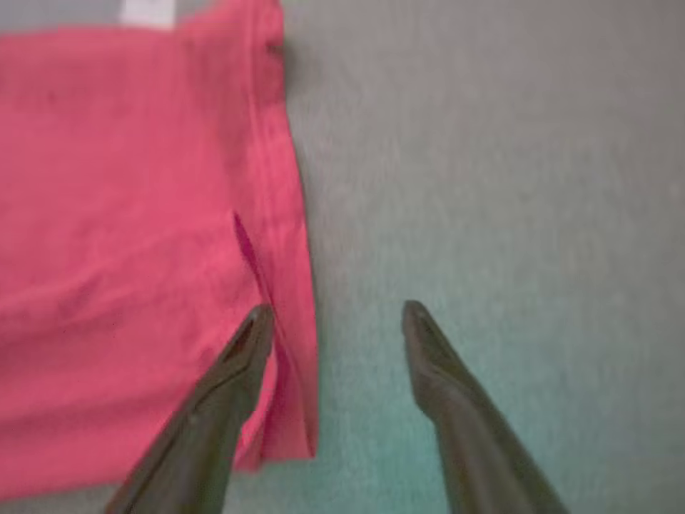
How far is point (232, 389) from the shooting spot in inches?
3.15

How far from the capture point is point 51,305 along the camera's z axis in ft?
0.42

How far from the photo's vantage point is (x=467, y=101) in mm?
186

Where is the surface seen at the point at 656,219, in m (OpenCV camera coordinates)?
(0.138, -0.016, 0.156)

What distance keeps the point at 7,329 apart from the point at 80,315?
0.092ft

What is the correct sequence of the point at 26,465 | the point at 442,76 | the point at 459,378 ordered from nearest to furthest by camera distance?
the point at 459,378 → the point at 26,465 → the point at 442,76

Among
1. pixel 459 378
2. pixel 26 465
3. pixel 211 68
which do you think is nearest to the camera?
pixel 459 378

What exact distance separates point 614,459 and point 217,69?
23.2cm

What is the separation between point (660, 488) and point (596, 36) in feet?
0.77

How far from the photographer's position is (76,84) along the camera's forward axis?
0.18m

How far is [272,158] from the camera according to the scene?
6.21 inches

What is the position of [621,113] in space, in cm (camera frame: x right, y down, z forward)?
(14.1, -7.3, 18.3)

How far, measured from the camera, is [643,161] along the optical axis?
16.9cm

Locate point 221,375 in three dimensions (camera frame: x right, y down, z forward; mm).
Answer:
(-28, 28, 80)

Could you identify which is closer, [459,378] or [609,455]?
[459,378]

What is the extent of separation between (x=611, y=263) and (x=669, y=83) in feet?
0.41

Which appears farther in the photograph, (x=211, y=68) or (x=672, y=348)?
(x=211, y=68)

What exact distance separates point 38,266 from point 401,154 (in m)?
0.17

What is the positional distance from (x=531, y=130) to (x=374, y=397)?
0.483ft

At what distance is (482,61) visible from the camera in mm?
200

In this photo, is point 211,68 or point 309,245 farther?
point 211,68

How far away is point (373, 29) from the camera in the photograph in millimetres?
213

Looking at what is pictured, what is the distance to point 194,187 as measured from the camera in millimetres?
157
